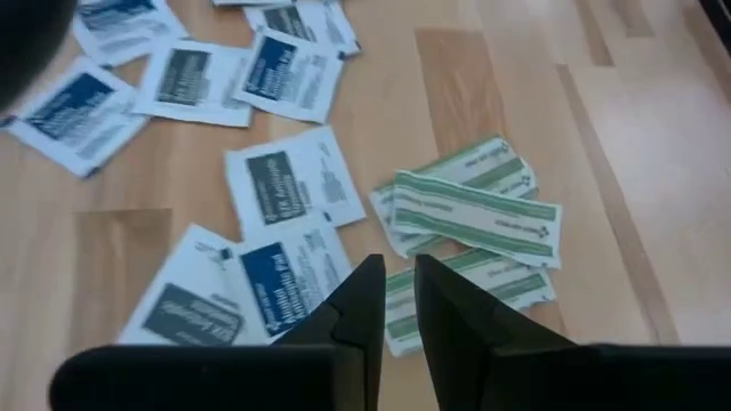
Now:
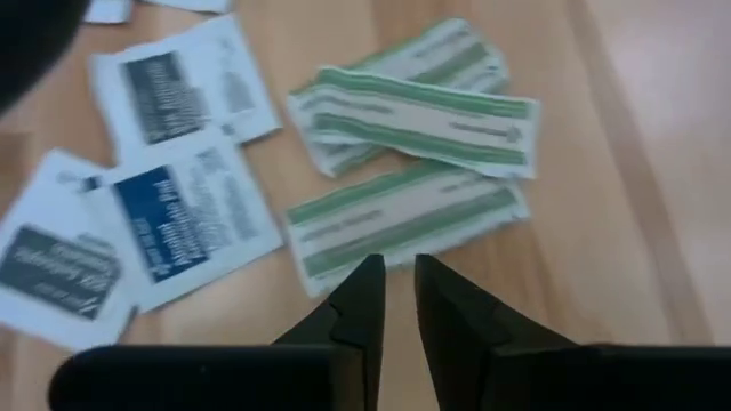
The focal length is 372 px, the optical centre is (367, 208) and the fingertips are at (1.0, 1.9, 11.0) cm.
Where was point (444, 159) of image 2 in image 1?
[491, 249]
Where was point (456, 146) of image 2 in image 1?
[500, 239]
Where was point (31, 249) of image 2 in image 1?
[175, 303]
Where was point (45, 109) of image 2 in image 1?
[183, 189]
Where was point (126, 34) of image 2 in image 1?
[248, 136]
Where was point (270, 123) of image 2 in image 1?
[358, 213]
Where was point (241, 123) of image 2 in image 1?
[336, 212]
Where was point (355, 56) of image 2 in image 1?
[421, 163]
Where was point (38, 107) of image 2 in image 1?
[177, 188]
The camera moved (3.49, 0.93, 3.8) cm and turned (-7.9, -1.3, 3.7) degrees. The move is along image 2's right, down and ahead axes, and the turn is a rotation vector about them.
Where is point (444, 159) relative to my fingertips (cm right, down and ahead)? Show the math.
Same point in image 1: (491, 249)
Lens distortion: small
With the camera's turn undone = (491, 249) rotated by (7.9, 1.3, -3.7) degrees = (501, 189)
Disparity in x = 501 − 444 = 57 px
Pixels from centre = 501 − 367 = 134 px
Depth = (focal length × move right − pixels from centre × move ahead) ÷ disparity = (372 × 3.49 − 134 × 3.8) ÷ 57 = (1298.28 − 509.2) ÷ 57 = 789.08 ÷ 57 = 13.8 cm
Right of the camera = (x − centre x) × depth ÷ focal length = (444 − 367) × 13.8 ÷ 372 = 2.9 cm
Down from the camera = (y − centre y) × depth ÷ focal length = (159 − 208) × 13.8 ÷ 372 = -1.8 cm
From the fingertips = (right, down, depth) − fingertips = (2.9, -1.8, 13.8) − (1.0, 1.9, 11.0) = (1.9, -3.7, 2.8) cm
Between the fingers? no
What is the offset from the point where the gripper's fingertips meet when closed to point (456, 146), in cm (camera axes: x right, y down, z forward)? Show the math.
Same point in image 1: (500, 239)
Lens distortion: small
With the camera's turn undone = (500, 239) rotated by (7.9, 1.3, -3.7) degrees = (510, 179)
Disparity in x = 510 − 456 = 54 px
Pixels from centre = 510 − 367 = 143 px
Depth = (focal length × move right − pixels from centre × move ahead) ÷ disparity = (372 × 3.49 − 143 × 3.8) ÷ 54 = (1298.28 − 543.4) ÷ 54 = 754.88 ÷ 54 = 14.0 cm
Right of the camera = (x − centre x) × depth ÷ focal length = (456 − 367) × 14.0 ÷ 372 = 3.3 cm
Down from the camera = (y − centre y) × depth ÷ focal length = (146 − 208) × 14.0 ÷ 372 = -2.3 cm
From the fingertips = (right, down, depth) − fingertips = (3.3, -2.3, 14.0) − (1.0, 1.9, 11.0) = (2.3, -4.2, 3.0) cm
Between the fingers? no
